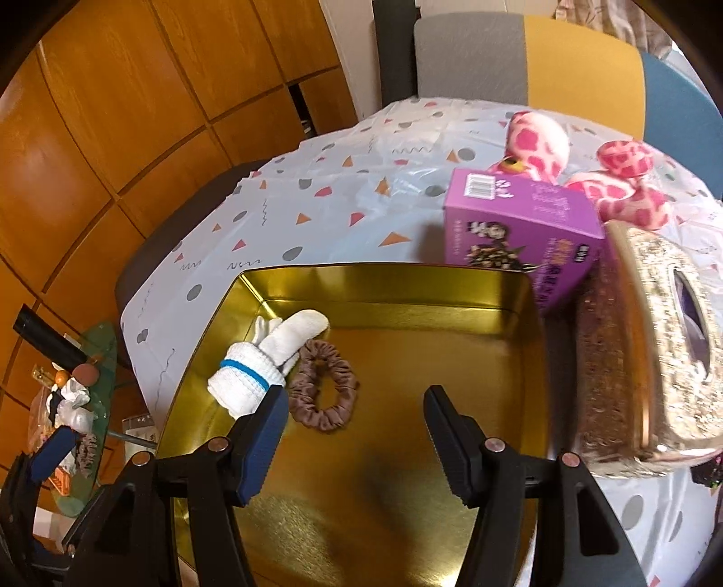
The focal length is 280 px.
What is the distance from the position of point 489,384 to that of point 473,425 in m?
0.128

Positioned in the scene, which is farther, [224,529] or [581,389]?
[581,389]

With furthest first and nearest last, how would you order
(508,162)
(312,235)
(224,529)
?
(312,235), (508,162), (224,529)

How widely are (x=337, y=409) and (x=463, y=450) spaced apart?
0.141m

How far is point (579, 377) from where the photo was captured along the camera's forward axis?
0.151m

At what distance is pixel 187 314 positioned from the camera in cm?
34.9

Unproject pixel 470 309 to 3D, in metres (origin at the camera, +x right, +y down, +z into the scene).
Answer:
(0.102, -0.005, 0.232)

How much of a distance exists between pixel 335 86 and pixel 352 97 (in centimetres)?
14.6

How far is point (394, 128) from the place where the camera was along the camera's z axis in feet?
1.606

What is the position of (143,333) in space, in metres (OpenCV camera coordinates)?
(-0.350, 0.030, 0.361)

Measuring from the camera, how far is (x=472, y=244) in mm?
184

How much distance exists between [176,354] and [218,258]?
17.5 cm

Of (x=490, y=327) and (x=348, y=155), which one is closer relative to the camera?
(x=490, y=327)

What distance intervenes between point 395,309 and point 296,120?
1099 mm

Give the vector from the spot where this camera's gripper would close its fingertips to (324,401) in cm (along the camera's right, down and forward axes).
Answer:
(-2.7, 3.4, 9.1)

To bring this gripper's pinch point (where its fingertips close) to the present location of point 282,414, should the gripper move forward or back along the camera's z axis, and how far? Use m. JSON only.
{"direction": "back", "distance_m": 0.023}

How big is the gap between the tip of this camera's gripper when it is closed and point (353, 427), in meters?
0.091

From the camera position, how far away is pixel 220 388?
0.189 metres

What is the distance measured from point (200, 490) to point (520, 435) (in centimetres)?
19.8

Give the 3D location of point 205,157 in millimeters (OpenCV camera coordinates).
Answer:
(-500, -529, 720)

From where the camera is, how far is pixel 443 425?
0.088 meters

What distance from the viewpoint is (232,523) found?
0.155 feet

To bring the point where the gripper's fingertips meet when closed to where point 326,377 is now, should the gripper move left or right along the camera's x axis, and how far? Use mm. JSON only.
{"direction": "left", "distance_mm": 25}

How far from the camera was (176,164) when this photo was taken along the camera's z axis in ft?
2.130

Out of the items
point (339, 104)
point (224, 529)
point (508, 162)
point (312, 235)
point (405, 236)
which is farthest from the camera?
point (339, 104)

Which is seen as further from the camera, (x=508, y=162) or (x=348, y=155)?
(x=348, y=155)

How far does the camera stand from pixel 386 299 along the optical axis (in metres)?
0.256
